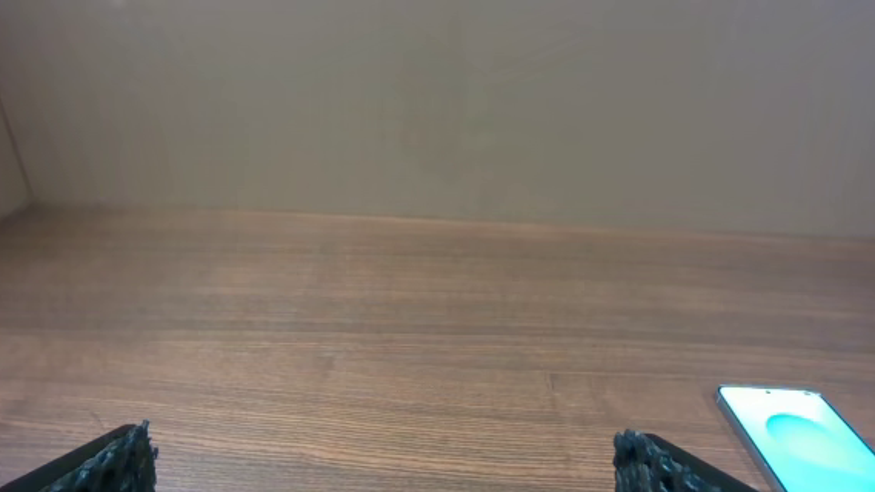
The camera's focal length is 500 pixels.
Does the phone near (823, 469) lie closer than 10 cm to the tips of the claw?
no
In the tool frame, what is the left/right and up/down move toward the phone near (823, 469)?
25.7 cm to the right, 16.1 cm down
